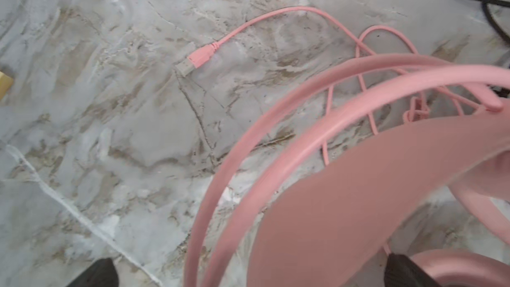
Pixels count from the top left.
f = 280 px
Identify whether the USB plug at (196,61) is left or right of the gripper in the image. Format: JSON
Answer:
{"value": "left"}
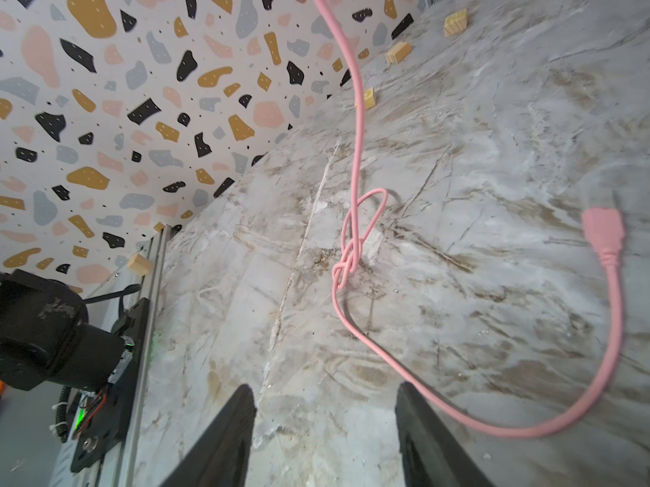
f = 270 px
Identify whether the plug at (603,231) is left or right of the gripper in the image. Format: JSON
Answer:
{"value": "right"}
